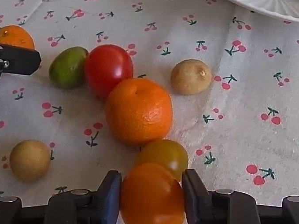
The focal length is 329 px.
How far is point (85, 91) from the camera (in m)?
0.25
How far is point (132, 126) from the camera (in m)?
0.19
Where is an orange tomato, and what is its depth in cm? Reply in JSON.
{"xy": [151, 200], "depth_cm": 12.9}
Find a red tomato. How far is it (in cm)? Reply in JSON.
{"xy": [109, 70], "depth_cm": 22.4}
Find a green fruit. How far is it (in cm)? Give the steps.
Location: (68, 68)
Endpoints: (64, 89), (70, 47)
Size in pixels = sqrt((70 - 64)^2 + (89 - 47)^2) = 42 px
True size: about 3.2 cm
Distance = focal length * true size / size in pixels = 329 * 3.2 / 42 = 25.1 cm
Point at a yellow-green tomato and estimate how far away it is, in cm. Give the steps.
Location: (163, 153)
Endpoints: (140, 149), (188, 164)
Size in pixels = sqrt((188 - 140)^2 + (164 - 149)^2) = 50 px
True size: about 2.9 cm
Distance = focal length * true size / size in pixels = 329 * 2.9 / 50 = 19.1 cm
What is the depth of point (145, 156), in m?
0.19
